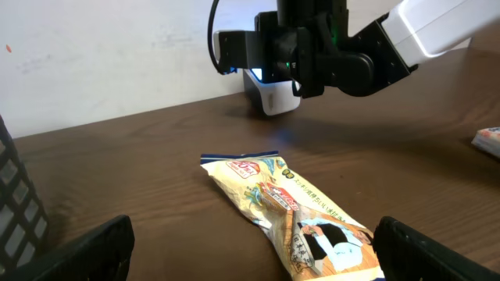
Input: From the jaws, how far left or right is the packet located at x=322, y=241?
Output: Estimate: 5.7 centimeters right.
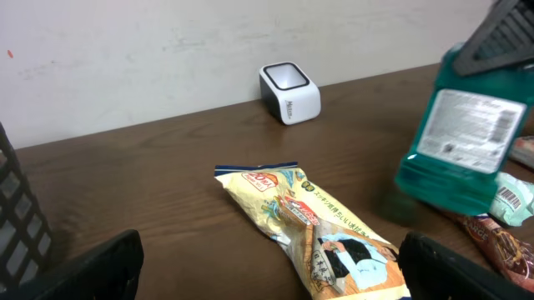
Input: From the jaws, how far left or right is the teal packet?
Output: Estimate: 26.0 centimeters right.
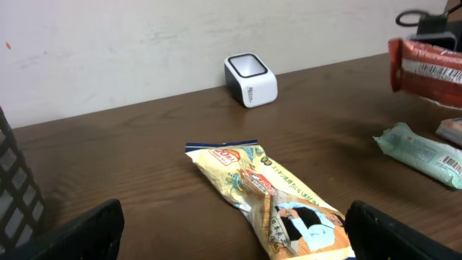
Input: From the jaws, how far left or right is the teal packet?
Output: Estimate: 25.8 centimeters right.
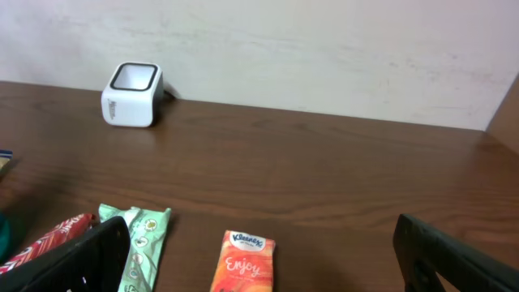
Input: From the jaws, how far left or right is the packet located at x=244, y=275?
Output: Estimate: 1.1 centimeters left.
